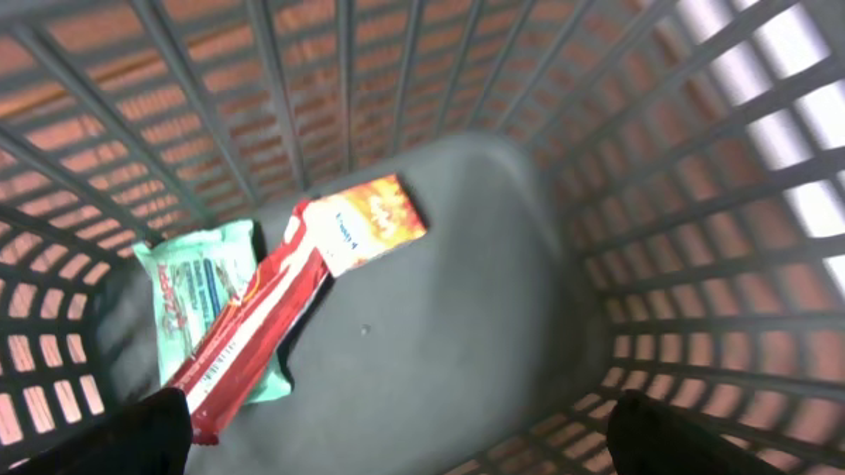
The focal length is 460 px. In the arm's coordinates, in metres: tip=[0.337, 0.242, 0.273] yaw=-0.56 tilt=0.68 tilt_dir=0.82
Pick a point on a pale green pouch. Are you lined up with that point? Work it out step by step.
Pale green pouch: pixel (203, 282)
Spot straight below the gripper: (343, 369)
Offset right in the picture: about -0.097 m
Offset up in the picture: about 0.057 m
Picture right, in the arm's axes = (cos(yaw), sin(yaw)) = (cos(-0.56), sin(-0.56)) = (0.847, -0.531)
Picture up, in the arm's axes = (-sin(yaw), cos(yaw)) = (0.531, 0.847)
Move = offset right * picture right + offset up * picture up = -0.097 * (0.847, -0.531) + 0.057 * (0.531, 0.847) = (-0.052, 0.100) m
New position = tip + move = (0.337, 0.242) + (-0.052, 0.100) = (0.285, 0.342) m
Length of the move = sqrt((-0.052)^2 + 0.100^2) = 0.113 m
Lined up (within 0.02 m)? 0.113 >= 0.02, so no
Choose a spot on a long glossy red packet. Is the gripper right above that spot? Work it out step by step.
Long glossy red packet: pixel (247, 338)
Spot straight below the gripper: (343, 369)
Offset right in the picture: about -0.063 m
Offset up in the picture: about 0.020 m
Picture right, in the arm's axes = (cos(yaw), sin(yaw)) = (cos(-0.56), sin(-0.56)) = (0.847, -0.531)
Picture up, in the arm's axes = (-sin(yaw), cos(yaw)) = (0.531, 0.847)
Move = offset right * picture right + offset up * picture up = -0.063 * (0.847, -0.531) + 0.020 * (0.531, 0.847) = (-0.043, 0.050) m
New position = tip + move = (0.337, 0.242) + (-0.043, 0.050) = (0.294, 0.292) m
Length of the move = sqrt((-0.043)^2 + 0.050^2) = 0.066 m
Lined up (within 0.02 m)? 0.066 >= 0.02, so no
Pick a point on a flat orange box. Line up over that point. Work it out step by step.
Flat orange box: pixel (364, 224)
Spot straight below the gripper: (343, 369)
Offset right in the picture: about 0.009 m
Offset up in the picture: about 0.099 m
Picture right, in the arm's axes = (cos(yaw), sin(yaw)) = (cos(-0.56), sin(-0.56)) = (0.847, -0.531)
Picture up, in the arm's axes = (-sin(yaw), cos(yaw)) = (0.531, 0.847)
Move = offset right * picture right + offset up * picture up = 0.009 * (0.847, -0.531) + 0.099 * (0.531, 0.847) = (0.060, 0.079) m
New position = tip + move = (0.337, 0.242) + (0.060, 0.079) = (0.397, 0.321) m
Length of the move = sqrt(0.060^2 + 0.079^2) = 0.099 m
Lined up already (within 0.02 m)? 0.099 >= 0.02, so no
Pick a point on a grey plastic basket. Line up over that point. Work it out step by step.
Grey plastic basket: pixel (648, 212)
Spot straight below the gripper: (343, 369)
Offset right in the picture: about 0.183 m
Offset up in the picture: about 0.101 m
Picture right, in the arm's axes = (cos(yaw), sin(yaw)) = (cos(-0.56), sin(-0.56)) = (0.847, -0.531)
Picture up, in the arm's axes = (-sin(yaw), cos(yaw)) = (0.531, 0.847)
Move = offset right * picture right + offset up * picture up = 0.183 * (0.847, -0.531) + 0.101 * (0.531, 0.847) = (0.209, -0.012) m
New position = tip + move = (0.337, 0.242) + (0.209, -0.012) = (0.546, 0.230) m
Length of the move = sqrt(0.209^2 + (-0.012)^2) = 0.209 m
Lined up already (within 0.02 m)? 0.209 >= 0.02, so no
